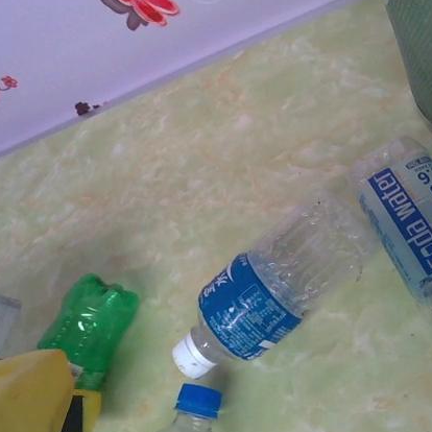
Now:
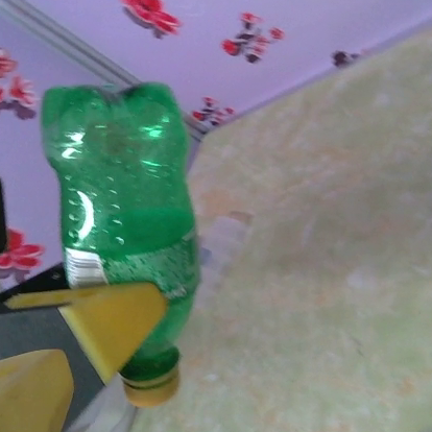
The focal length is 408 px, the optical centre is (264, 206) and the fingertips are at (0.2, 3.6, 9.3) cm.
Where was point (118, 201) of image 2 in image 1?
out of view
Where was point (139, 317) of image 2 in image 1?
out of view
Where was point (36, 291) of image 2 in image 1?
out of view
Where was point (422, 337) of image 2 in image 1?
[153, 361]
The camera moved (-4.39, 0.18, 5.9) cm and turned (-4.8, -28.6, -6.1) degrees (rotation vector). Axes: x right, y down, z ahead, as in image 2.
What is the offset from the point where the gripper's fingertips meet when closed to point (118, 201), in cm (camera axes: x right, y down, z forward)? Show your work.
Same point in image 1: out of view, so can't triangulate
Depth by eye ≈ 16.8 cm
Right of the camera = (x − centre x) × depth / focal length = (118 − 264) × 16.8 / 408 = -6.0 cm
Down from the camera = (y − centre y) × depth / focal length = (201 − 206) × 16.8 / 408 = -0.2 cm
Offset = (right, down, depth) − fingertips = (-6.0, -0.2, 16.8) − (0.2, 3.6, 9.3) = (-6.2, -3.8, 7.5) cm
Between the fingers? no
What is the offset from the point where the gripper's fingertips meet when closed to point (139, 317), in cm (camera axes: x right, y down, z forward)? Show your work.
Same point in image 1: out of view, so can't triangulate
Depth by eye ≈ 16.7 cm
Right of the camera = (x − centre x) × depth / focal length = (139 − 264) × 16.7 / 408 = -5.1 cm
Down from the camera = (y − centre y) × depth / focal length = (317 − 206) × 16.7 / 408 = 4.5 cm
Offset = (right, down, depth) − fingertips = (-5.1, 4.5, 16.7) − (0.2, 3.6, 9.3) = (-5.3, 0.9, 7.4) cm
Between the fingers? no
